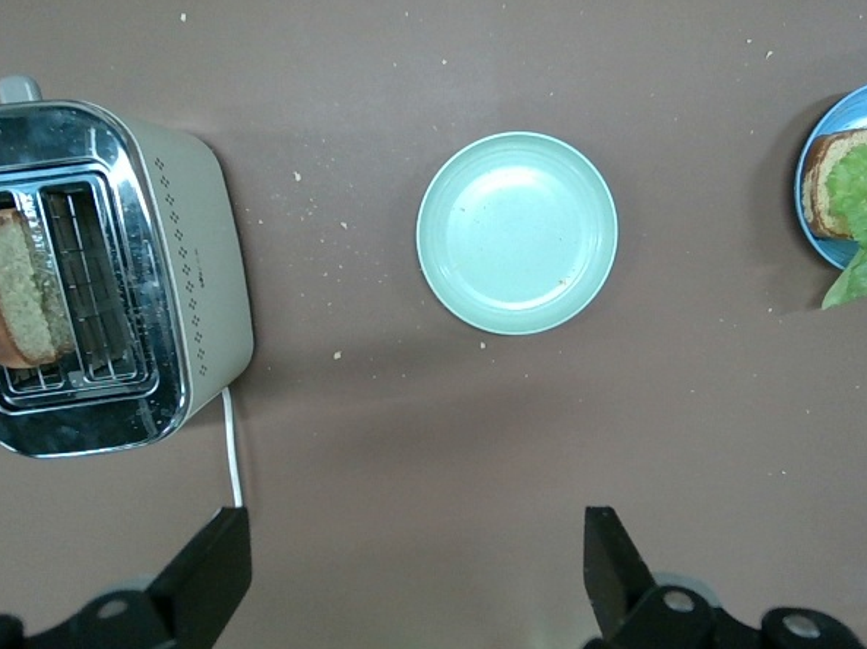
1. If a marble started at the toaster and rolled straight toward the right edge of the photo, would it cross the photo's centre line?
yes
2. Swiping the toaster toward the gripper: left or right, from the camera's view?
right
